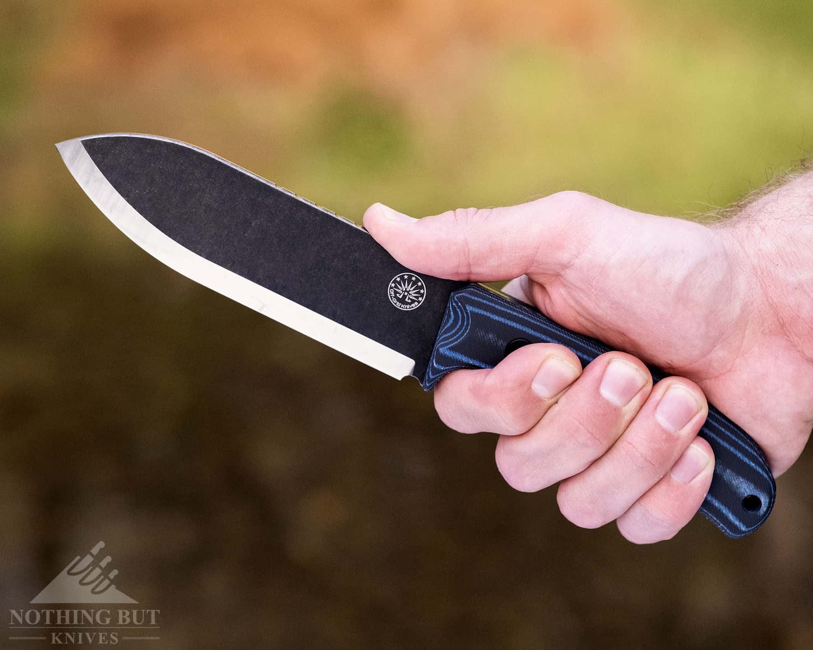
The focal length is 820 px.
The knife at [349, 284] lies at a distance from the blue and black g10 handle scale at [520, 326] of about six centimetres.
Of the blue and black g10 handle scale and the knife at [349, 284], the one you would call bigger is the knife.
